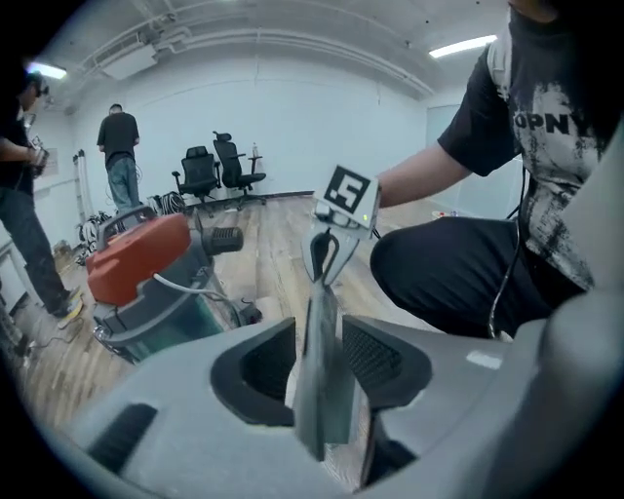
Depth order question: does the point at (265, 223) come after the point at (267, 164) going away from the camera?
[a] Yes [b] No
b
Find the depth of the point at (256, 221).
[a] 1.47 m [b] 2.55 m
a
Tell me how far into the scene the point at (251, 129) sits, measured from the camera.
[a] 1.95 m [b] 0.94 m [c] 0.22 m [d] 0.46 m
a
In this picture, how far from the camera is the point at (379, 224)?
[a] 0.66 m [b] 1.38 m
b
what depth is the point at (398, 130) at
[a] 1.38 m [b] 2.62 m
b
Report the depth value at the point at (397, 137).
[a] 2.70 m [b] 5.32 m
a
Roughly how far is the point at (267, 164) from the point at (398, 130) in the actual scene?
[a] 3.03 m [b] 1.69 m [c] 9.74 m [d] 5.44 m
a
